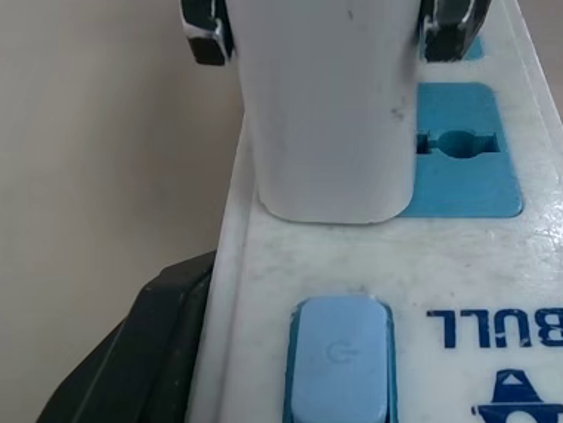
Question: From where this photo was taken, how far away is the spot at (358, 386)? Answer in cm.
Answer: 6.7 cm

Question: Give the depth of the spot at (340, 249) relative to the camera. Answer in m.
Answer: 0.084 m

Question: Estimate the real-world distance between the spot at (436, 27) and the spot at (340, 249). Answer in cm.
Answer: 3.4 cm

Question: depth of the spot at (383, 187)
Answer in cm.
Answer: 8.2 cm

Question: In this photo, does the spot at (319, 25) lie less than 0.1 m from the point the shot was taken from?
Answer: yep

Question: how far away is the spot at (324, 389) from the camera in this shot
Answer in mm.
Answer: 67 mm

